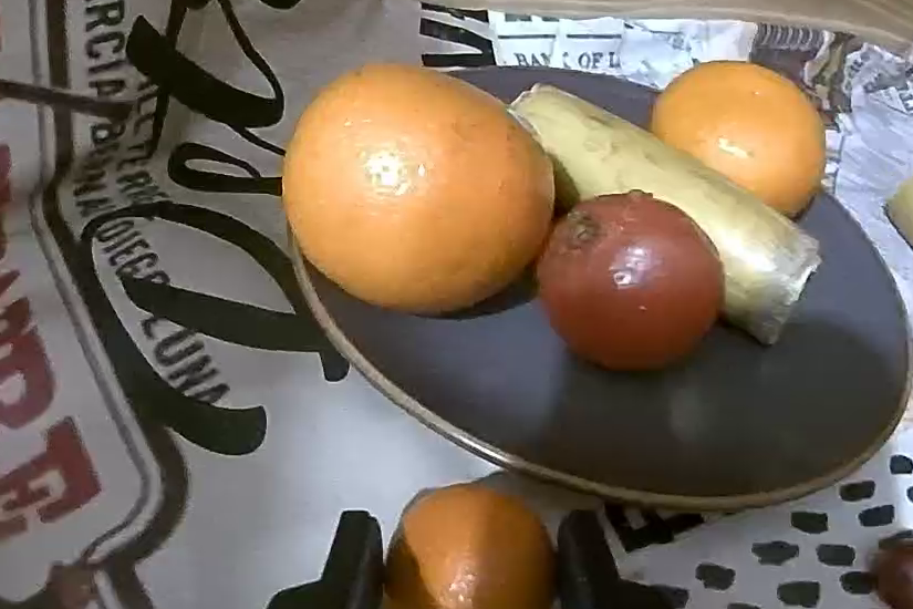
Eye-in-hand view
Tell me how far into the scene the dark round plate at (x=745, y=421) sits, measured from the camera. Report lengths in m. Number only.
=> 0.166
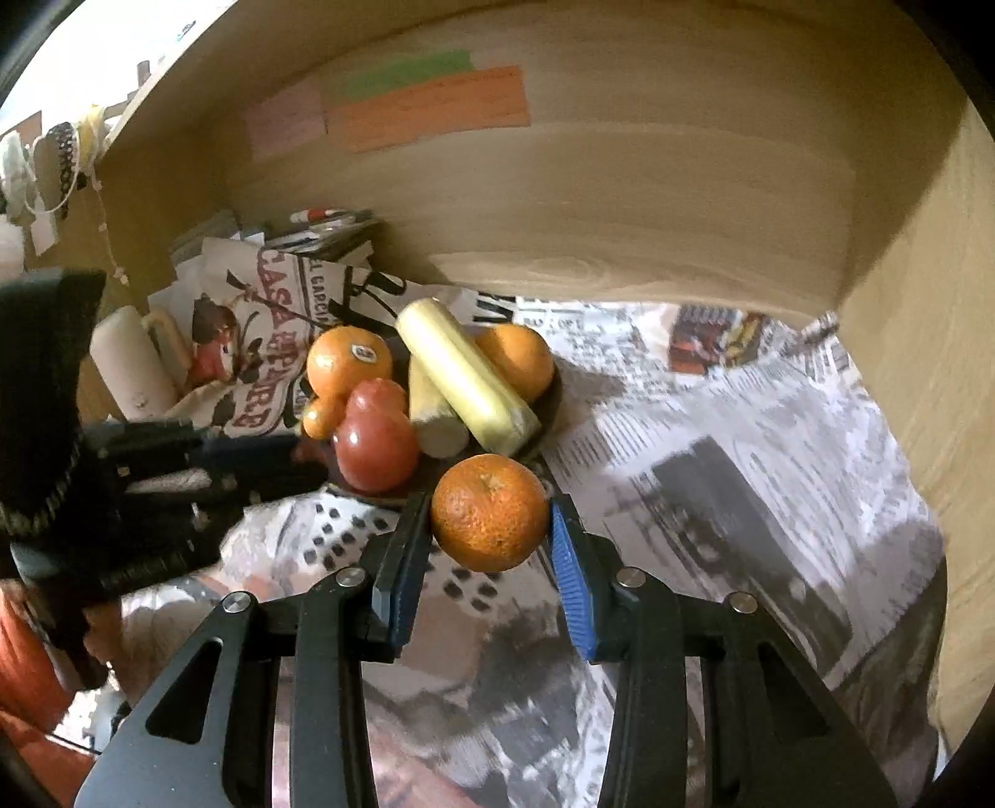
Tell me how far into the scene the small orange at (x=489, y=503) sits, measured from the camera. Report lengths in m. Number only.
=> 0.106
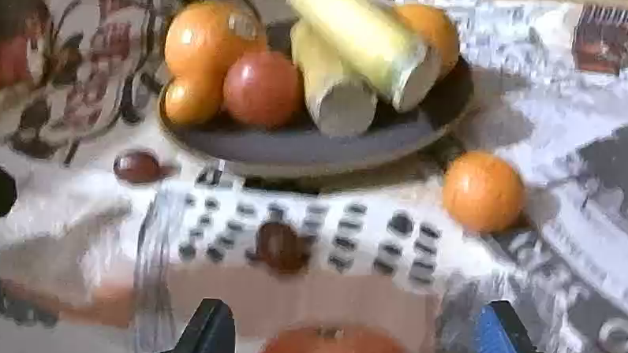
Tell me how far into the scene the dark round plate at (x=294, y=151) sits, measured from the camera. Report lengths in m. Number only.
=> 0.260
